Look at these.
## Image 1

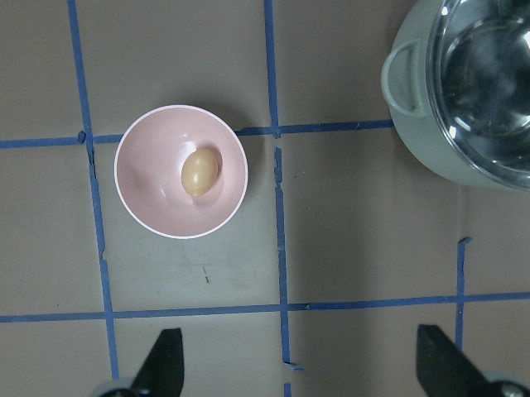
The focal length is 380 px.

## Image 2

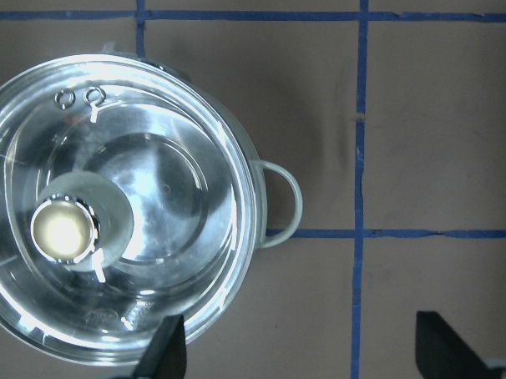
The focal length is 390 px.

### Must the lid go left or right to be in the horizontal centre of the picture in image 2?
Right.

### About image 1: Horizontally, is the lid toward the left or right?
Right.

